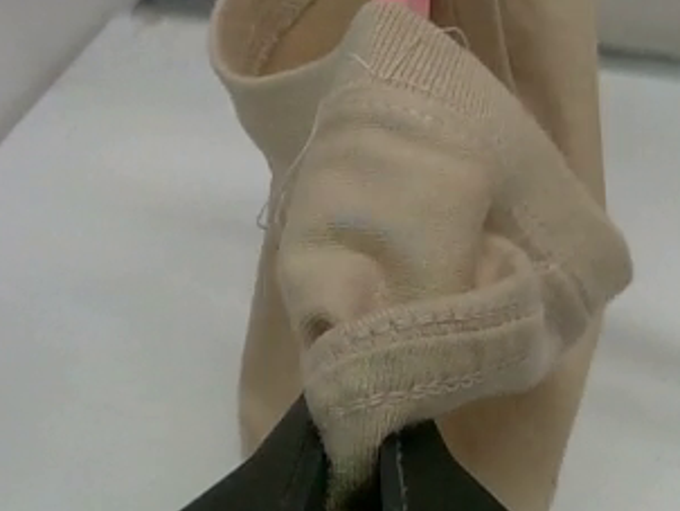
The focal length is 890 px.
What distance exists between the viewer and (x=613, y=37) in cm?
79.7

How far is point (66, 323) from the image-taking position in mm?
766

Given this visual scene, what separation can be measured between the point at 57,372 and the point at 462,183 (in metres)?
0.655

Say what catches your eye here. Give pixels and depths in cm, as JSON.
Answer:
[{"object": "t-shirt", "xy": [422, 244], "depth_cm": 12.9}]

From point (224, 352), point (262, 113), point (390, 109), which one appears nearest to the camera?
point (390, 109)

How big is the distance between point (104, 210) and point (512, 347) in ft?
2.481

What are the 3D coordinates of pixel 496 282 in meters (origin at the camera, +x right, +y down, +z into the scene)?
(0.023, 0.004, 0.132)

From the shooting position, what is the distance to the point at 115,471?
2.160 feet

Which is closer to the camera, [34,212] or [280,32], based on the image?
[280,32]

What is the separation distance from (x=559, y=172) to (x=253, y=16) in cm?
7.7

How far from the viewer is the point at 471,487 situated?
9.5 cm

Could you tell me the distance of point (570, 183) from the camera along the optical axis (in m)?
0.148

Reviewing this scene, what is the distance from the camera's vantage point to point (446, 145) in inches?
5.40

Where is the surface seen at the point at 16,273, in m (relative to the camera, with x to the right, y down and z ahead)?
(-0.291, 0.017, 0.822)

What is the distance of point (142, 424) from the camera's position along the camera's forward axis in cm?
67.8

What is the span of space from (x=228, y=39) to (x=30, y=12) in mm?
887

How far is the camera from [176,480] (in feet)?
2.094

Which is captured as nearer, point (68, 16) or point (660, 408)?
point (660, 408)
